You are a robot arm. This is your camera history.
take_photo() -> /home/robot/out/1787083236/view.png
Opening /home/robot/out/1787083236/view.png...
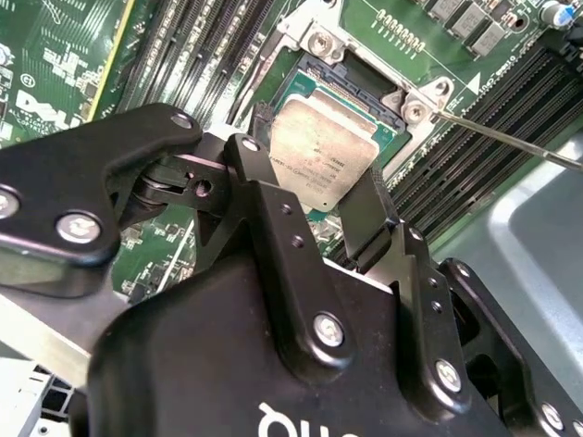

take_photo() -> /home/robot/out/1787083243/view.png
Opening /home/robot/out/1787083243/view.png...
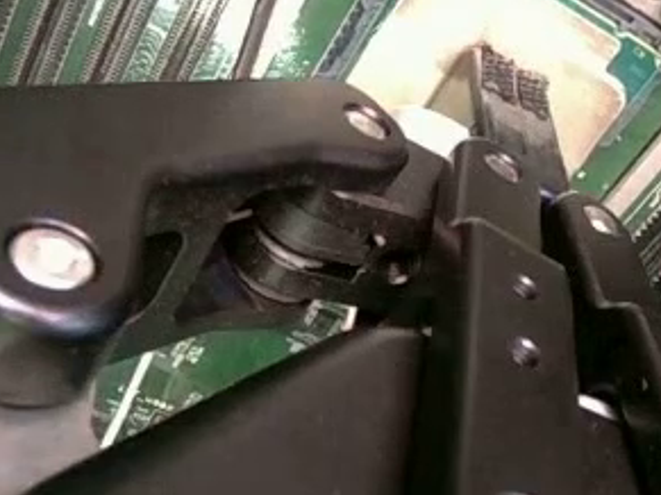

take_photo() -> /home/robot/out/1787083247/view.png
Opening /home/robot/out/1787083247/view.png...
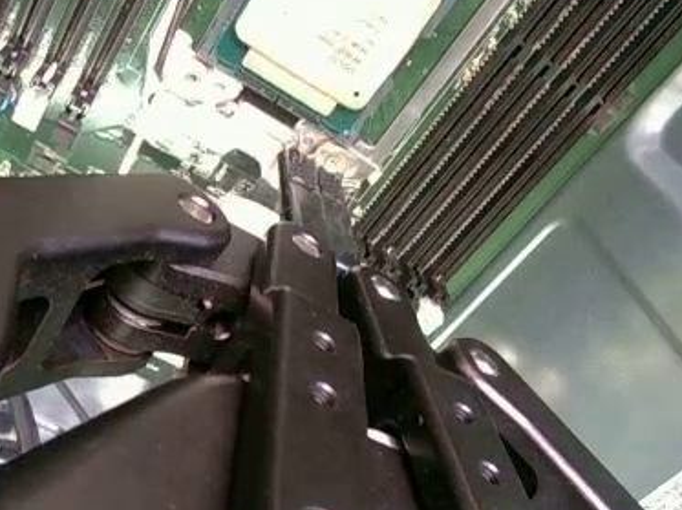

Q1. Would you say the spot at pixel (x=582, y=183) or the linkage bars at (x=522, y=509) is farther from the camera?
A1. the spot at pixel (x=582, y=183)

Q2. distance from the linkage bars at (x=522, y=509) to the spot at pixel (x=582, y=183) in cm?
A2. 16.3cm

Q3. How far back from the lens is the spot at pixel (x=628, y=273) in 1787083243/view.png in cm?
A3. 11.9cm

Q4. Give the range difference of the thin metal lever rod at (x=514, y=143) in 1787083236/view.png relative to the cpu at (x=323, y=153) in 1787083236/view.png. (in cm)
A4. -3.7cm

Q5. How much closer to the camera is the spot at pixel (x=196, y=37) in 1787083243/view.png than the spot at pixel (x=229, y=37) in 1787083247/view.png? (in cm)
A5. 4.2cm

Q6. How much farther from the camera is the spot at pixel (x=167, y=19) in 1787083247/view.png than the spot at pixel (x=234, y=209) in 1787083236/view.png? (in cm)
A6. 9.7cm

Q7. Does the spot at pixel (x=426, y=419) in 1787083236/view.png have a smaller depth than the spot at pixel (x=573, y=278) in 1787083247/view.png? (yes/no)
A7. yes

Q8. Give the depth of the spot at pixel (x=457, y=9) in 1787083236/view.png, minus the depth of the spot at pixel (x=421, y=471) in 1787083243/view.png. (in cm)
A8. 5.3cm

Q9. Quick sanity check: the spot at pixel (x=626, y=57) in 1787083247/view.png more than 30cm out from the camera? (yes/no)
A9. no

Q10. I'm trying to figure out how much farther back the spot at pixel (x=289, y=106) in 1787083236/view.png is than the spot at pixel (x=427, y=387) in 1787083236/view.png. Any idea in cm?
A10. 6.9cm

